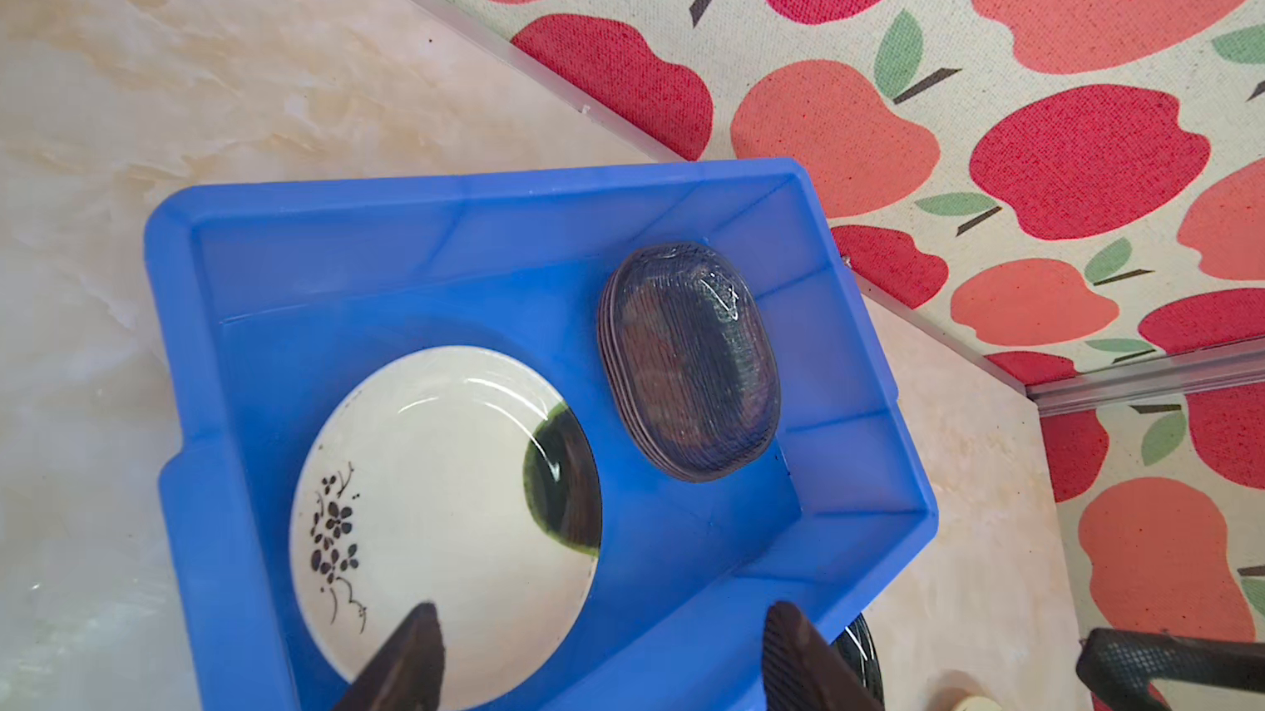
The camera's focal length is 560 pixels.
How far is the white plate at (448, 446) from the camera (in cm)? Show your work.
Actual size ~ 14.9 cm
Edges: (300, 475), (593, 573)
Apparent size = sqrt((593 - 300)**2 + (573 - 475)**2) = 309 px
Depth = focal length * actual size / apparent size = 560 * 14.9 / 309 = 27.0 cm
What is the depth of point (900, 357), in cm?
56.8
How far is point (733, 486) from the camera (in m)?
0.390
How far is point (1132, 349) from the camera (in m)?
0.662
